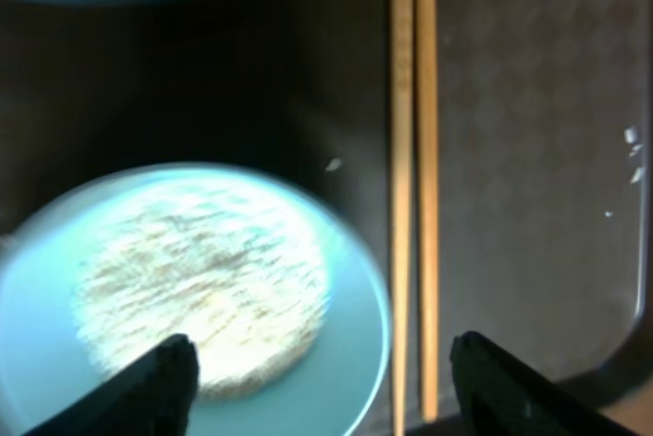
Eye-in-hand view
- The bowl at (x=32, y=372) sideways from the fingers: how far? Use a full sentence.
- Taken left-right from the claw, the bowl at (x=32, y=372) is located 9.1cm left.
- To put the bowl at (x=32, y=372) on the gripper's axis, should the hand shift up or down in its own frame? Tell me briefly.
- The gripper should go down.
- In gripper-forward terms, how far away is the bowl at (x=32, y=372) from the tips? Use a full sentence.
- Moving straight along its axis, the tool tip reaches the level of the bowl at (x=32, y=372) after 2.2cm.
